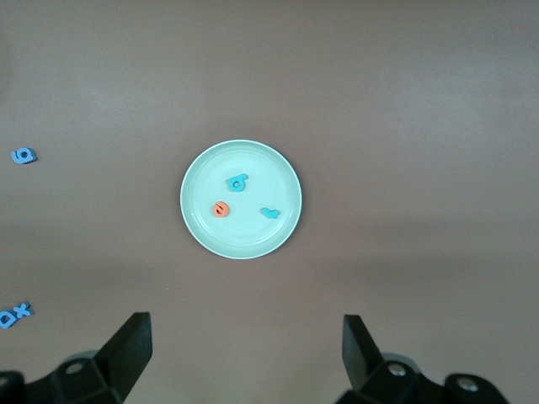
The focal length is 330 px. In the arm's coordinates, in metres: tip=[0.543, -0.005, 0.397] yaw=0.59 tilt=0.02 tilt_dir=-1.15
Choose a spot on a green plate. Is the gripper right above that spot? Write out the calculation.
Green plate: at (202, 172)
Going straight down, the gripper lands at: (263, 206)
Error right in the image ≈ -0.101 m
Error up in the image ≈ 0.058 m
Image right, in the arm's axes = (cos(yaw), sin(yaw)) = (cos(0.59), sin(0.59)) = (0.831, 0.556)
Image up, in the arm's axes = (-sin(yaw), cos(yaw)) = (-0.556, 0.831)
Move = error right · image right + error up · image up = -0.101 · (0.831, 0.556) + 0.058 · (-0.556, 0.831) = (-0.116, -0.008) m
New position = tip + move = (0.543, -0.005) + (-0.116, -0.008) = (0.427, -0.013) m
Distance to move = √((-0.116)² + (-0.008)²) = 0.116 m
Lined up (within 0.02 m)? 0.116 ≥ 0.02, so no
